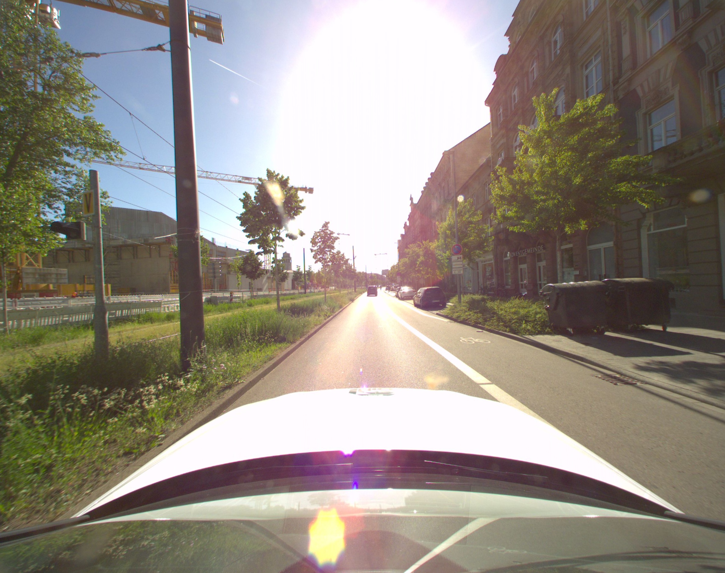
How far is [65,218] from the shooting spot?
19.7m

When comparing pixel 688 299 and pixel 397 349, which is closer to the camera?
pixel 397 349

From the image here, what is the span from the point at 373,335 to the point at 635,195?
930 centimetres

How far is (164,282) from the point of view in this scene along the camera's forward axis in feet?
147

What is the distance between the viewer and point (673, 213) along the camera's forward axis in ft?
37.8

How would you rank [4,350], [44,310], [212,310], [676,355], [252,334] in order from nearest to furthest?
1. [676,355]
2. [252,334]
3. [4,350]
4. [44,310]
5. [212,310]

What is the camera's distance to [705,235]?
8.93 metres

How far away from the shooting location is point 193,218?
4645 mm

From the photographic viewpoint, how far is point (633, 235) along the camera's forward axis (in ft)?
37.3

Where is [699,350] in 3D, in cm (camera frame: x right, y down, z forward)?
(636, 125, 520)

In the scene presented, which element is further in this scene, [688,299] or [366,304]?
[366,304]

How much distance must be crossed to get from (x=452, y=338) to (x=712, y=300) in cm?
885

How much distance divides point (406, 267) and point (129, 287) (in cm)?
4616

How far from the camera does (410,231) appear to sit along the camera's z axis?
7434 cm

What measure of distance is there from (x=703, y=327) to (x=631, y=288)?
79.8 inches

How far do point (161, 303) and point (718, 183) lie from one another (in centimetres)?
2658

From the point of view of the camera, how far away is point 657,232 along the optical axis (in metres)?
11.4

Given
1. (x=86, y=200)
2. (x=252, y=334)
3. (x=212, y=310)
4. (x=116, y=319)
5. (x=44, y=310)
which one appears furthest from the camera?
(x=212, y=310)

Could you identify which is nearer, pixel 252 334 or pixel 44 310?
pixel 252 334

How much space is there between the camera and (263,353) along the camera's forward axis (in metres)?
6.08

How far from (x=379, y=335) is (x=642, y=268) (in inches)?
451

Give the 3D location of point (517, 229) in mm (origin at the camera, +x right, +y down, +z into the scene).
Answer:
(5567, -2028, 10041)

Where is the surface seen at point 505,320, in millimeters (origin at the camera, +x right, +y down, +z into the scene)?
(4583, 1157, 9022)
